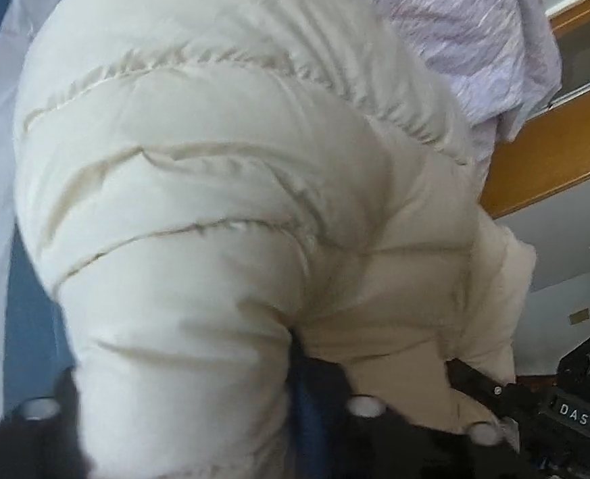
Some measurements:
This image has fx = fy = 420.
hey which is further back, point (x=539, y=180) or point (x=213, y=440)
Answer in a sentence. Comparing how far point (x=539, y=180) and point (x=213, y=440) are from the camera, the farther is point (x=539, y=180).
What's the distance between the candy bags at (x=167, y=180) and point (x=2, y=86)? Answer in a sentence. I'd need a view that shows the candy bags, and this one doesn't.
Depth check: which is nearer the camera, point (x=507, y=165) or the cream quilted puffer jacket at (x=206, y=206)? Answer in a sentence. Comparing point (x=507, y=165) and the cream quilted puffer jacket at (x=206, y=206), the smaller distance from the camera belongs to the cream quilted puffer jacket at (x=206, y=206).
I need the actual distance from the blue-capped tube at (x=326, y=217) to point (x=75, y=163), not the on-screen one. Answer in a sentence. I can't see the blue-capped tube here.
